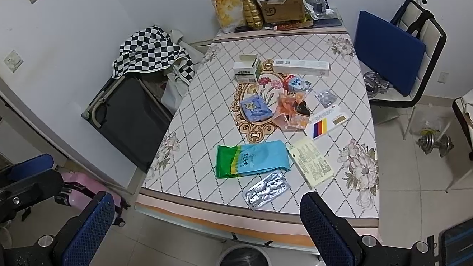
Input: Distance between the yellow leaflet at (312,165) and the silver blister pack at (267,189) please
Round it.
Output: approx 13 centimetres
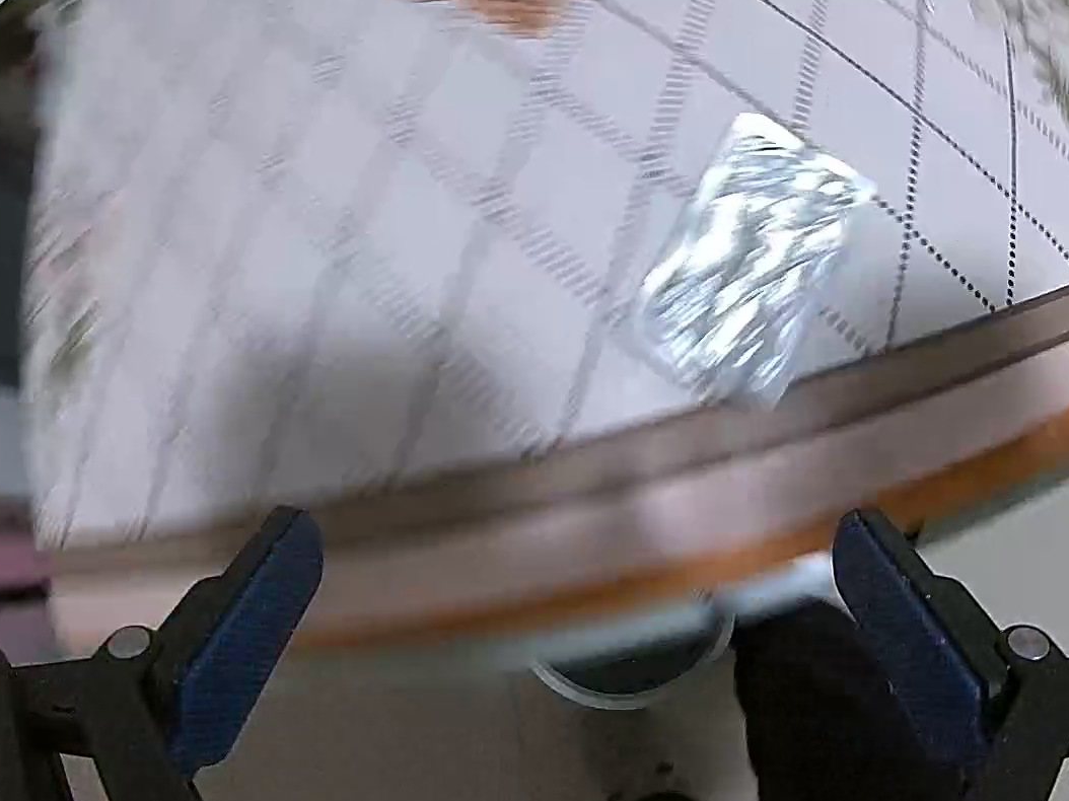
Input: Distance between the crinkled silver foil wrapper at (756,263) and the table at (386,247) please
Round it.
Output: approx 15 centimetres
